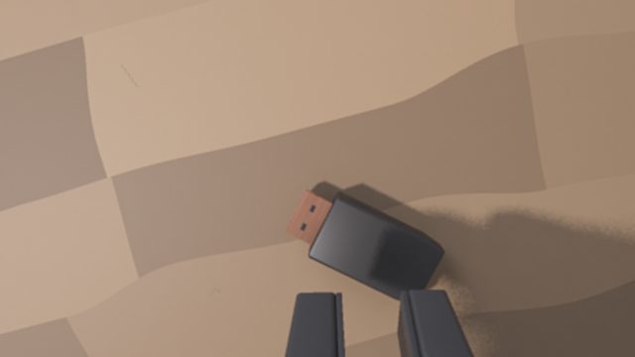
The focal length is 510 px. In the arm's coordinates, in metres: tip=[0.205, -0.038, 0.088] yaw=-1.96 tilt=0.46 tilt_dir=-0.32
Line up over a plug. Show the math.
Plug: at (365, 243)
Where the gripper would land: (364, 273)
Offset right in the image ≈ 0.000 m
Offset up in the image ≈ 0.009 m
Image right, in the arm's axes = (cos(yaw), sin(yaw)) = (cos(-1.96), sin(-1.96)) = (-0.379, -0.925)
Image up, in the arm's axes = (-sin(yaw), cos(yaw)) = (0.925, -0.379)
Move = offset right × image right + offset up × image up = 0.000 × (-0.379, -0.925) + 0.009 × (0.925, -0.379) = (0.008, -0.003) m
Target = tip + move = (0.205, -0.038) + (0.008, -0.003) = (0.213, -0.041) m
Length of the move = √(0.008² + (-0.003)²) = 0.009 m
Lined up before the move (within 0.02 m)? 0.009 < 0.02, so yes
